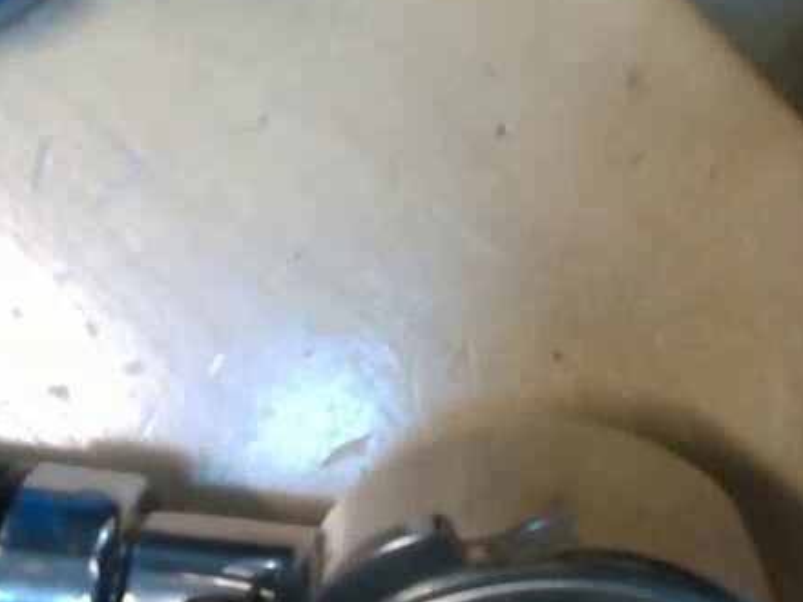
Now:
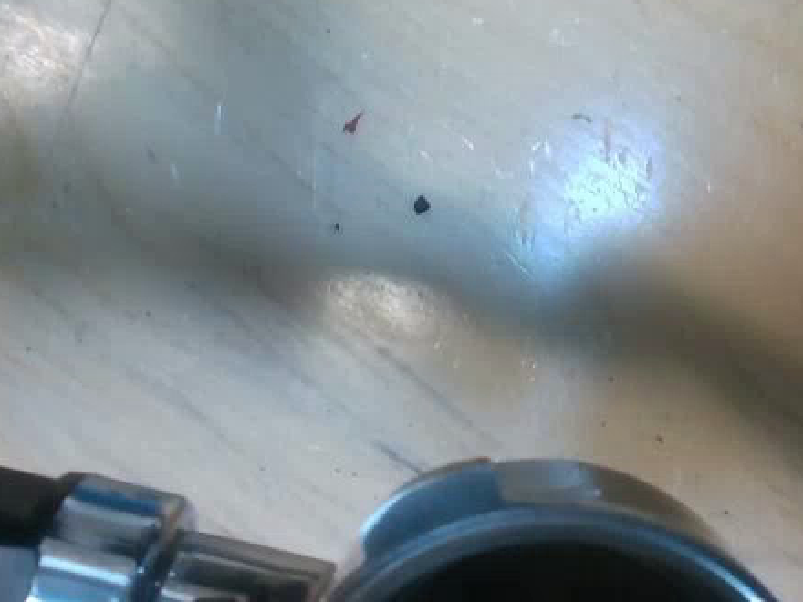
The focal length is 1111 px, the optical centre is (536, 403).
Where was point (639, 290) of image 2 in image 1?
out of view
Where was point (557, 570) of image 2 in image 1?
moved
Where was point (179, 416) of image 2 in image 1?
out of view
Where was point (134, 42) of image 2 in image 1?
out of view
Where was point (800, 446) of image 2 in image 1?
out of view
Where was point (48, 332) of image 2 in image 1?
out of view
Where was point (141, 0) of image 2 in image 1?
out of view
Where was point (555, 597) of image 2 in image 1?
moved
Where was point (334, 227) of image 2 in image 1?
out of view
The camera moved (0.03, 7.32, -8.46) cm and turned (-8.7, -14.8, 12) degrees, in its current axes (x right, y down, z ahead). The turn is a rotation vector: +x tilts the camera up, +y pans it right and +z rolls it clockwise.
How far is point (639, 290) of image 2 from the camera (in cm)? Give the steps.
In image 1: out of view, so can't triangulate
Depth by eye ≈ 24.4 cm
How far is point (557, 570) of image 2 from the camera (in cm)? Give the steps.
In image 1: it moved, so can't triangulate
Depth by eye ≈ 11.7 cm
